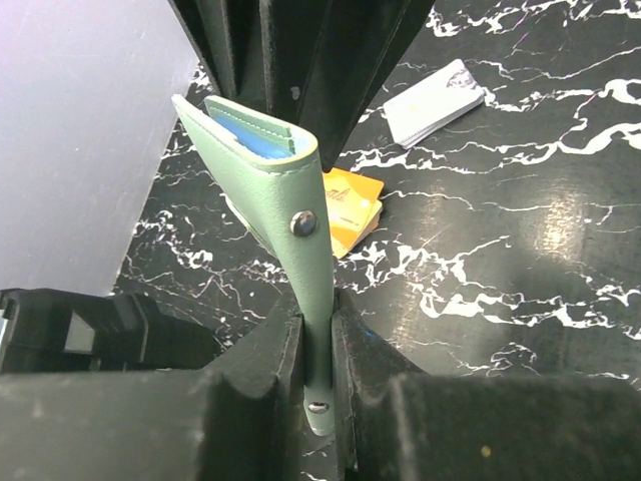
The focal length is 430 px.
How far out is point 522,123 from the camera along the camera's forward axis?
368 mm

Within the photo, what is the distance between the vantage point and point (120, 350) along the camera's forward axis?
1.227 ft

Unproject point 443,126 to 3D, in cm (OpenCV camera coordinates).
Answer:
(11.7, -10.8, 41.2)

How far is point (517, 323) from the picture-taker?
32.0 centimetres

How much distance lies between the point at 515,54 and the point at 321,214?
385mm

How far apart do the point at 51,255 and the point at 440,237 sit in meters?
0.515

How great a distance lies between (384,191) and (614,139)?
193mm

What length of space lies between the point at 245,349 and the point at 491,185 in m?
0.327

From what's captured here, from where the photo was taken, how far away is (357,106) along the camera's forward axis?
6.32 inches

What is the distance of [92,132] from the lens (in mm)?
611

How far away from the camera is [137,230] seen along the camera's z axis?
0.665 m

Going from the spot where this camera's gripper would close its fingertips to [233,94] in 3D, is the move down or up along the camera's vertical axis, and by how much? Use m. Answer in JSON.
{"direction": "up", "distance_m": 0.067}

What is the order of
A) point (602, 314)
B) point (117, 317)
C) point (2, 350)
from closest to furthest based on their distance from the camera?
point (602, 314), point (2, 350), point (117, 317)

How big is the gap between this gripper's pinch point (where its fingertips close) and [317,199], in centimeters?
6.4

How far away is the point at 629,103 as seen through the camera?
0.325m

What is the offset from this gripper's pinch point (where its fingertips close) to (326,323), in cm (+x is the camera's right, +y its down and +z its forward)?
(0.2, 0.3, -3.6)

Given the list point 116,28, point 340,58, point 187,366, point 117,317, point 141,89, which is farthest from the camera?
point 141,89

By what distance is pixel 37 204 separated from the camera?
56.7 centimetres

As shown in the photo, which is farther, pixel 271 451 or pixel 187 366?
pixel 187 366

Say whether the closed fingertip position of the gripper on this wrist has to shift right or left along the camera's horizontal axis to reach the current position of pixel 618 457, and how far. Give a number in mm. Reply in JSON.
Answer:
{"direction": "right", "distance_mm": 22}

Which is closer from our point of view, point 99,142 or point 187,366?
point 187,366

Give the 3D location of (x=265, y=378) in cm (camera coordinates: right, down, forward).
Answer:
(-0.9, 2.3, 7.2)

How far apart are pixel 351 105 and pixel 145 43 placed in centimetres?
62.0

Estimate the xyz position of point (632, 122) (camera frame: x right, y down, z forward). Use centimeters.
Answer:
(23.4, -8.8, 31.9)

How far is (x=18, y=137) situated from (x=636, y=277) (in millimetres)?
662

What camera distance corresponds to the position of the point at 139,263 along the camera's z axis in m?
0.635

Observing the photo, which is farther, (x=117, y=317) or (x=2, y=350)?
(x=117, y=317)
